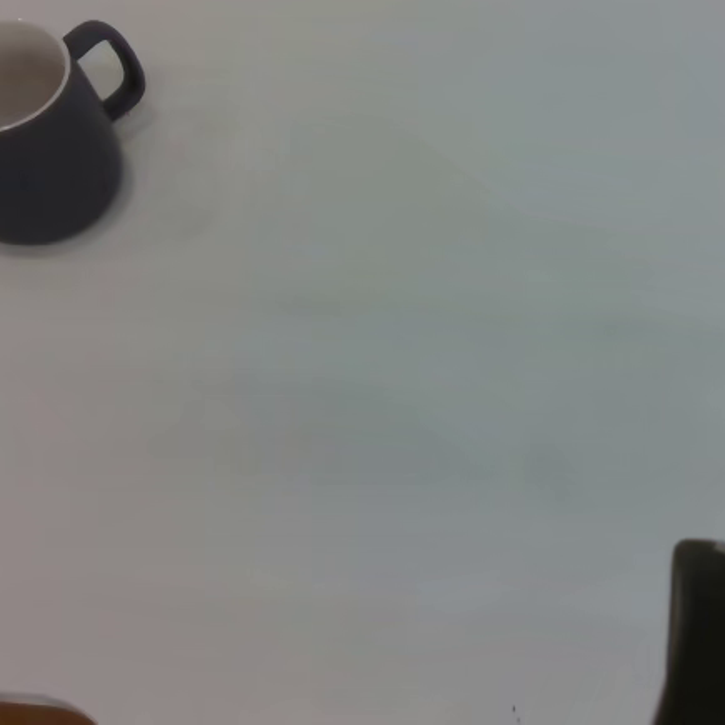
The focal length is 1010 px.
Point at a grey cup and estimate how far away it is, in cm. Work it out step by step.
Position in the image: (42, 150)
Endpoints: (69, 32), (69, 237)
Size in pixels = 237 - 32 = 205 px
Actual size ~ 10.6 cm
Depth = focal length * actual size / size in pixels = 1010 * 10.6 / 205 = 52.2 cm
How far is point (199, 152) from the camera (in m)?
0.574
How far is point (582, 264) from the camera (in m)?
0.548
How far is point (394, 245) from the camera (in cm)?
54.8
